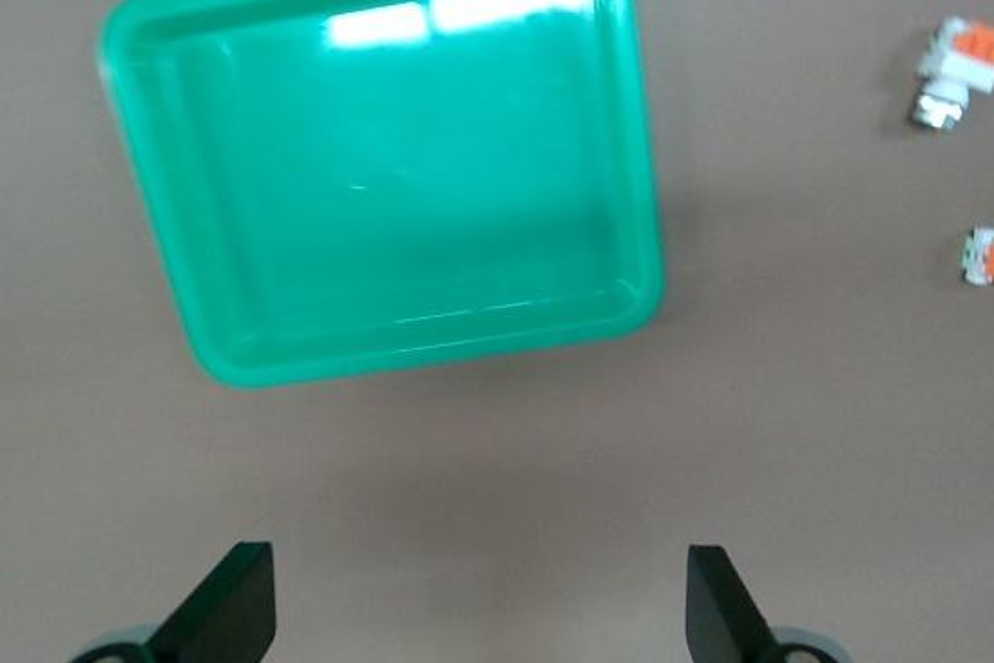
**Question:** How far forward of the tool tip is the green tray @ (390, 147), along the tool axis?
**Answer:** 12.8 inches ahead.

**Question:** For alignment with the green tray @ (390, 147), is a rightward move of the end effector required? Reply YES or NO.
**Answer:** NO.

